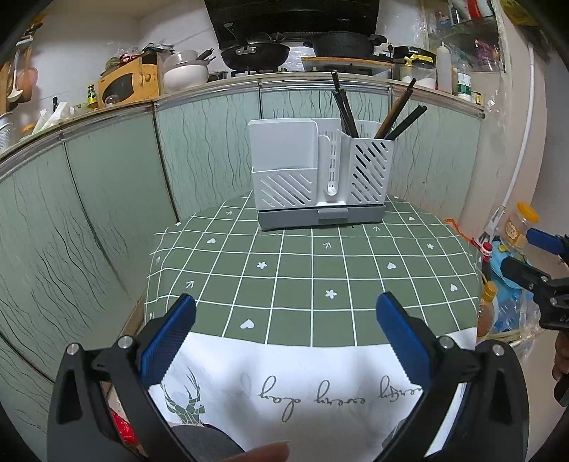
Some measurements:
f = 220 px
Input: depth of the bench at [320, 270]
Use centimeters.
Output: ~30.1 cm
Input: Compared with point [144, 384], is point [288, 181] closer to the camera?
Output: no
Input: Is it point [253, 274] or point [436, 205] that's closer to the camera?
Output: point [253, 274]
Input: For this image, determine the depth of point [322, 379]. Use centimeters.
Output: ~17.8 cm
